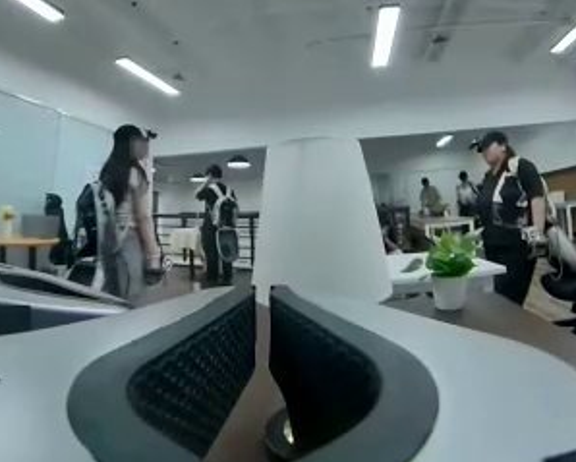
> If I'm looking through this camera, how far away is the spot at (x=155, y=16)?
2.83 m
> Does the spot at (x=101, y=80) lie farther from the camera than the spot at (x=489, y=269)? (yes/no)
yes
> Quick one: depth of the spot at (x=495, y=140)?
1.73 m
